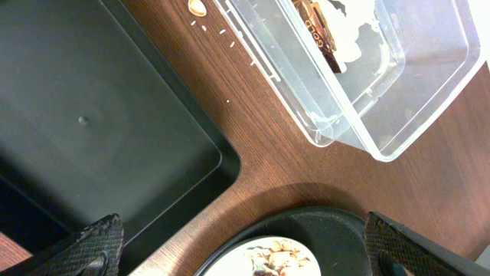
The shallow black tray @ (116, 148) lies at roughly 24.8 cm from the camera.
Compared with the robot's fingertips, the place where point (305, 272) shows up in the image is lower.
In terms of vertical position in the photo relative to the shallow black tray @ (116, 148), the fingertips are further down.
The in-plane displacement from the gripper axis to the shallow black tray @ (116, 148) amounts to 12.9 cm left and 4.6 cm down.
